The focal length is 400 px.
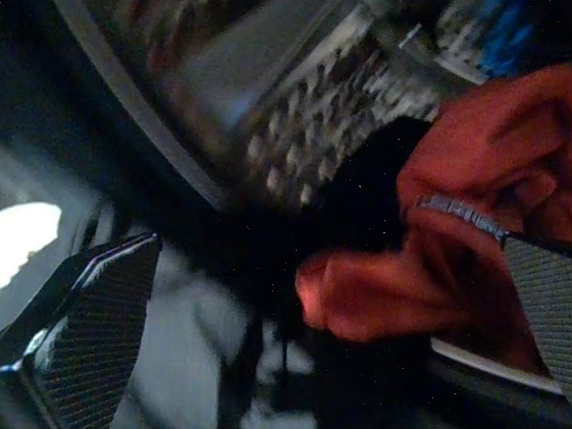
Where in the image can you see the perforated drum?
[316,113]

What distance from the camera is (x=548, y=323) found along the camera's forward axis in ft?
0.280

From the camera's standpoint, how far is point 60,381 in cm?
6.4

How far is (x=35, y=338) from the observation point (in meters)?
0.061

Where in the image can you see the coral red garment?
(479, 183)

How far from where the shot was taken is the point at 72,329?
6.8 cm

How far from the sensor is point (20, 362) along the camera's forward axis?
57mm

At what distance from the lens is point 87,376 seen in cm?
7.2
